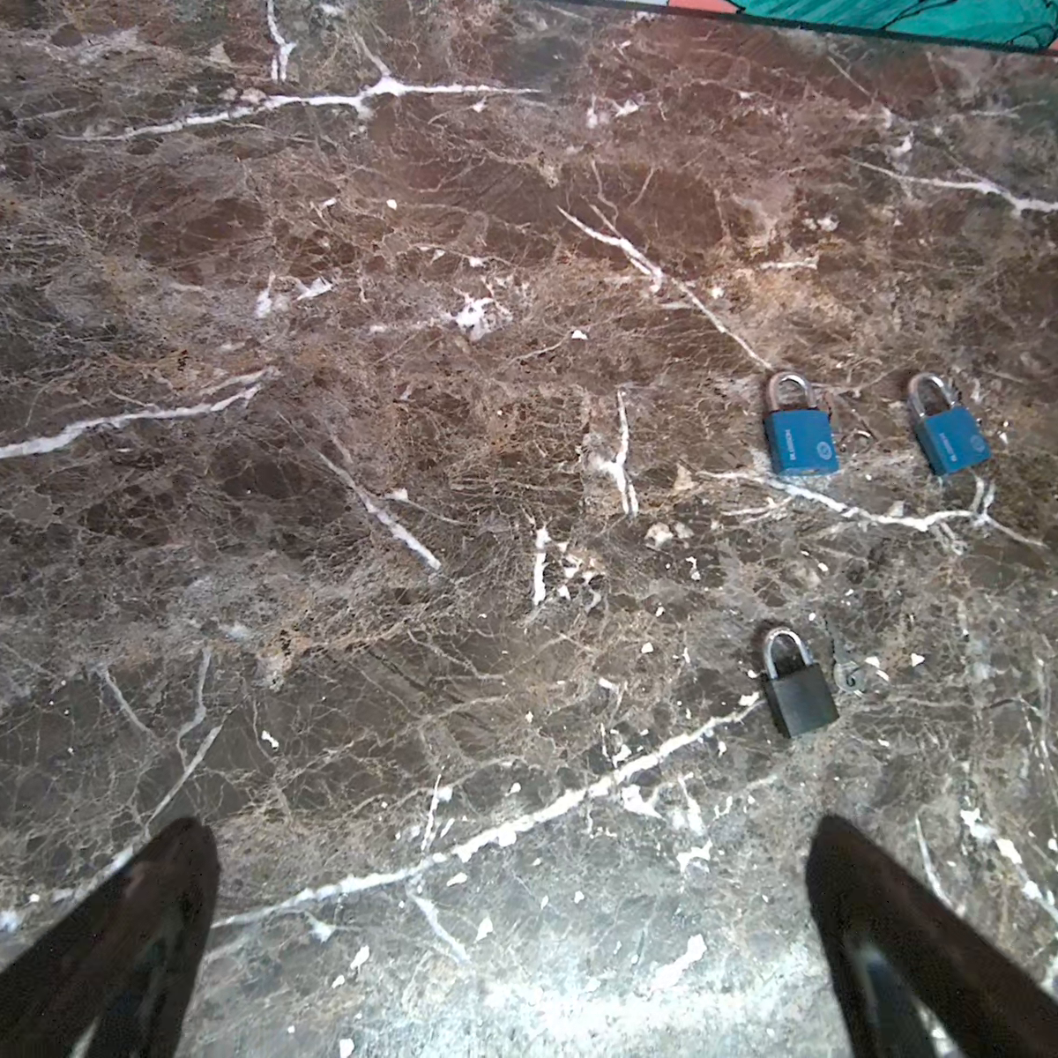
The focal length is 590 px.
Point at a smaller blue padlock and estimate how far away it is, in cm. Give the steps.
Pixel: (800, 428)
Edges: (766, 429), (830, 419)
Apparent span = sqrt((830 - 766)**2 + (429 - 419)**2) = 65 px
True span ~ 4.0 cm
Distance = focal length * true span / apparent span = 590 * 4.0 / 65 = 36.3 cm
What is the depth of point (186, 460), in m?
0.303
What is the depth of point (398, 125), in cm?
37.9
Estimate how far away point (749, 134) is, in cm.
42.7
